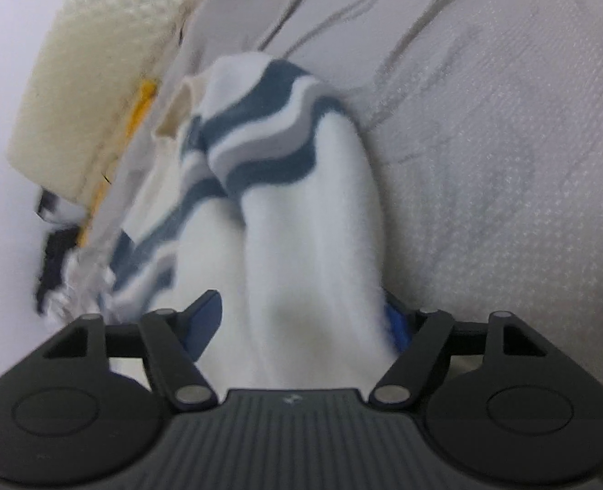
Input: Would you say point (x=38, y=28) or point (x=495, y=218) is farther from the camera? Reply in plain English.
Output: The farther one is point (x=38, y=28).
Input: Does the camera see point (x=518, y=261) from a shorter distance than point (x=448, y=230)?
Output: Yes
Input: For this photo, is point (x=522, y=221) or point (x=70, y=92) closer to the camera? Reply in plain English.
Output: The nearer one is point (x=522, y=221).
